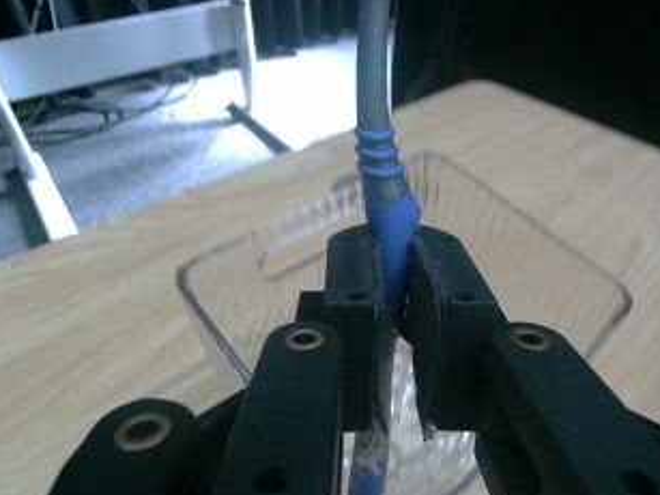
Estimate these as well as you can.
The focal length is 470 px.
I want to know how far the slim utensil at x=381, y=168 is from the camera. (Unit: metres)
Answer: Maybe 0.097 m.
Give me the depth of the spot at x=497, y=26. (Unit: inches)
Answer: 52.7 in.
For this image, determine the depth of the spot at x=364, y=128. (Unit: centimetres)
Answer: It's 9.6 cm away.
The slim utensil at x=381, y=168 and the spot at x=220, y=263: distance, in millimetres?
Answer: It comes to 68 mm.
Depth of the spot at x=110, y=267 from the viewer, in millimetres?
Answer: Roughly 304 mm.
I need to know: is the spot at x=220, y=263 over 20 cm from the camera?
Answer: no
